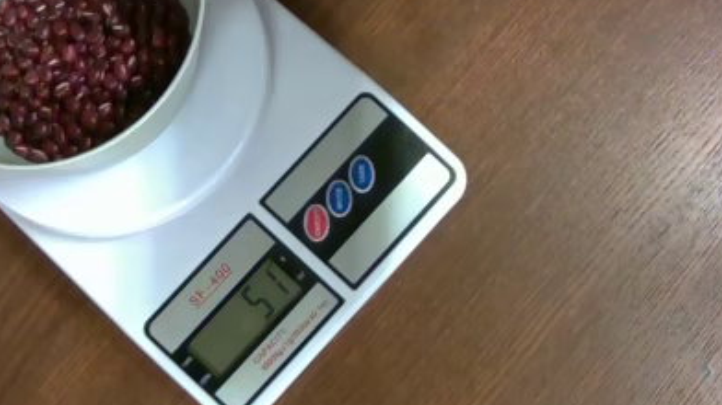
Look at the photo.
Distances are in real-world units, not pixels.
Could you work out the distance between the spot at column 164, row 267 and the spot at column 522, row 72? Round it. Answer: Approx. 19 cm
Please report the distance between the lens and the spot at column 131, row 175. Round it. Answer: Approx. 23 cm
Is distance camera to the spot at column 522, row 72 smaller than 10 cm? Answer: No
